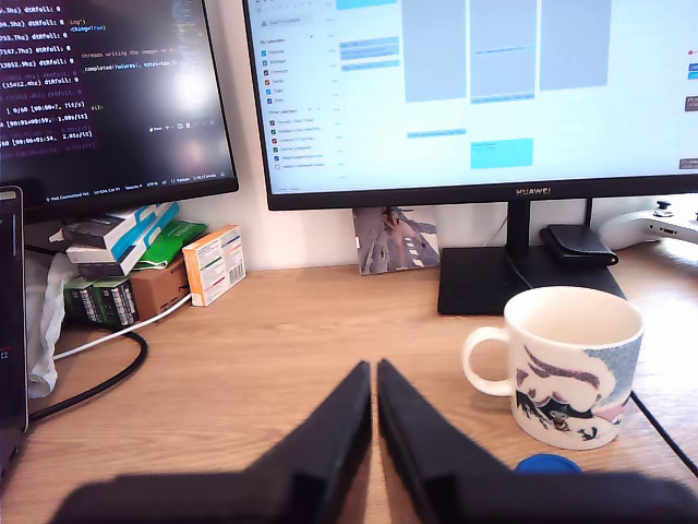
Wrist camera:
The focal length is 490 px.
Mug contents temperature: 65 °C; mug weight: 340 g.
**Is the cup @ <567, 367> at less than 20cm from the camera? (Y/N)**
N.

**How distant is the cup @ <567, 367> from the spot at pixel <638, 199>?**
40.3cm.

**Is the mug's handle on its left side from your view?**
Yes, it is.

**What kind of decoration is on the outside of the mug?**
An illustrated cartoon-like scene

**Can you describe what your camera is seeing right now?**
I see a wooden desk with two monitors at the back, a pile of small boxes on the left, a mug on the right and black gripper fingers in front.

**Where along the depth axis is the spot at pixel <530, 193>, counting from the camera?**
48.1cm.

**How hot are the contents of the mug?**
65 °C

